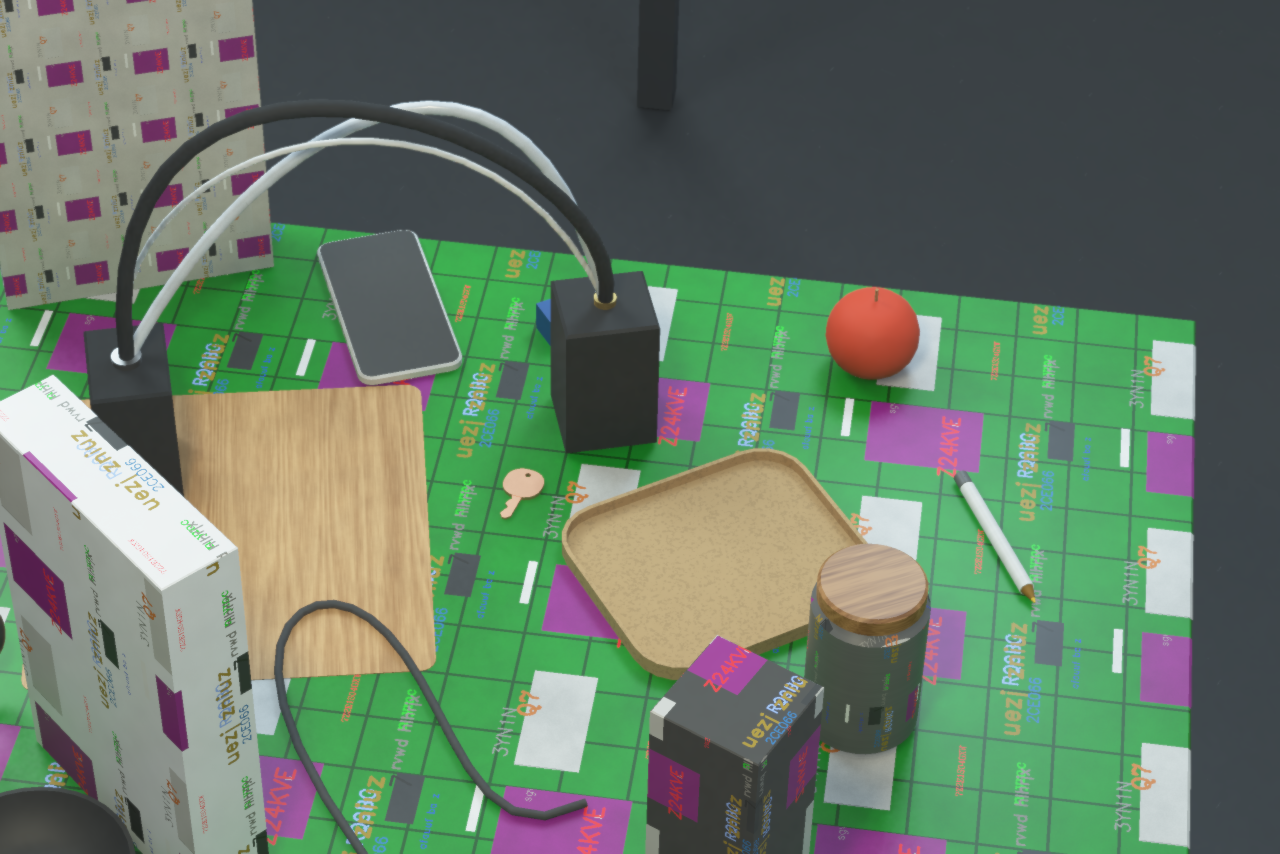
Q: What's the range from the camera to the tray at (708,557)?
A: 2.05 m
Q: How far is the spot at pixel (403,837) from where the picture was taken?
A: 1.87 m
Q: the depth at the pen at (995,534)?
A: 2.06 m
Q: What's the depth of the spot at pixel (116,183) in this frame?
A: 2.17 m
Q: Which is further into the scene, the spot at pixel (790,338) or the spot at pixel (1145,296)?
A: the spot at pixel (1145,296)
Q: Find the depth of the spot at pixel (87,248).
A: 2.21 m
Q: What's the depth of the phone at (389,307) in this frame?
A: 2.22 m
Q: Next, the distance between the pen at (995,534) and the tray at (708,557).
A: 0.20 m
